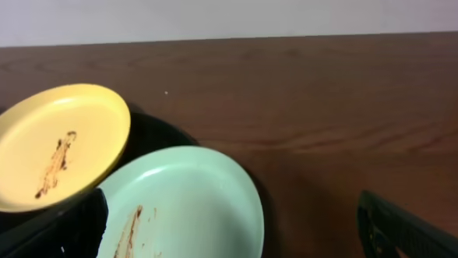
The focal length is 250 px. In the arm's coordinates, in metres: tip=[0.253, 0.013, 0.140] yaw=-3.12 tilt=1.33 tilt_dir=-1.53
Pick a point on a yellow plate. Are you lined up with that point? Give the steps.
Yellow plate: at (51, 143)
Going straight down, the gripper lands: below the image
Offset right in the image ≈ -0.245 m
Offset up in the image ≈ 0.184 m
Image right, in the arm's axes = (cos(yaw), sin(yaw)) = (cos(-3.12), sin(-3.12)) = (-1.000, -0.022)
Image up, in the arm's axes = (-sin(yaw), cos(yaw)) = (0.022, -1.000)
Move = offset right × image right + offset up × image up = -0.245 × (-1.000, -0.022) + 0.184 × (0.022, -1.000) = (0.249, -0.179) m
New position = tip + move = (0.253, 0.013) + (0.249, -0.179) = (0.502, -0.166) m
Distance to move = √(0.249² + (-0.179)²) = 0.307 m
Lined up (within 0.02 m)? 0.307 ≥ 0.02, so no
